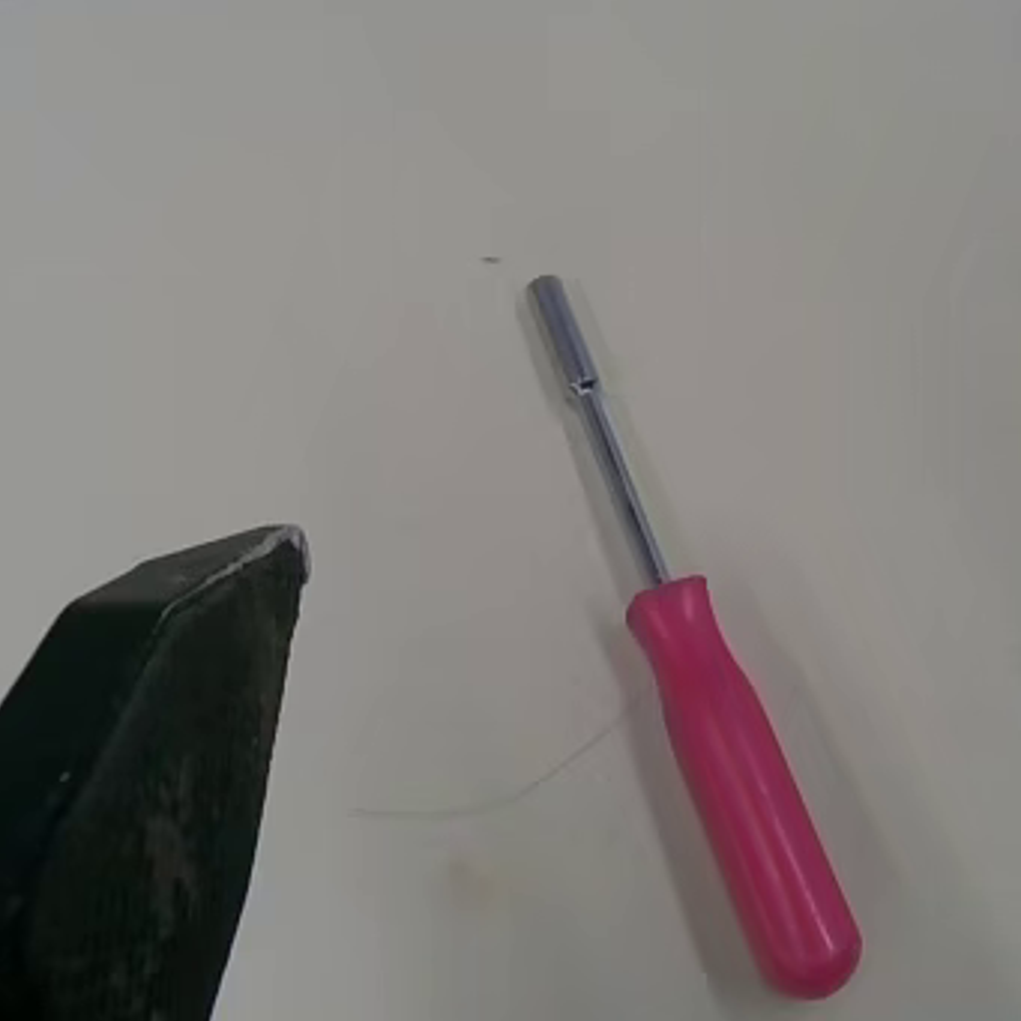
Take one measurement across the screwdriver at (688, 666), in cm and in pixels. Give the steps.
True size ≈ 17.2 cm
Edges: (530, 292), (827, 992)
Size in the image = √((827 − 530)² + (992 − 292)²) = 760 px
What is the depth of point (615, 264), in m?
0.310
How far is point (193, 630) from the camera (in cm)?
7.8
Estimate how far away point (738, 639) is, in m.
0.266
